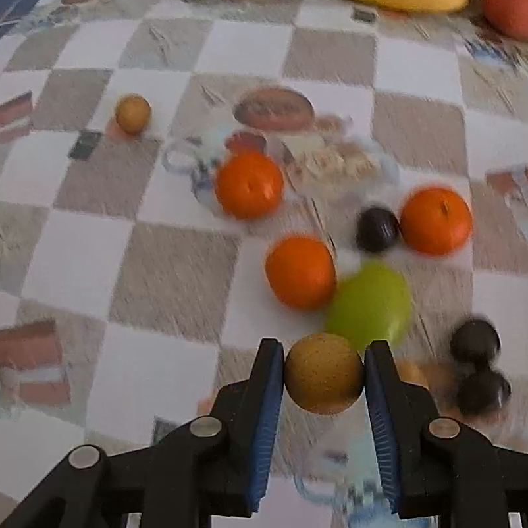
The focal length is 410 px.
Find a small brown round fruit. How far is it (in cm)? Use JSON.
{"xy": [324, 374], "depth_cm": 11.1}
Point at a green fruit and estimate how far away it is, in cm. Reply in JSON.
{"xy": [369, 306], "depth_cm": 17.8}
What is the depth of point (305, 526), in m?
0.16
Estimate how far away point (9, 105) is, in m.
0.25
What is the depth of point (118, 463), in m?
0.07
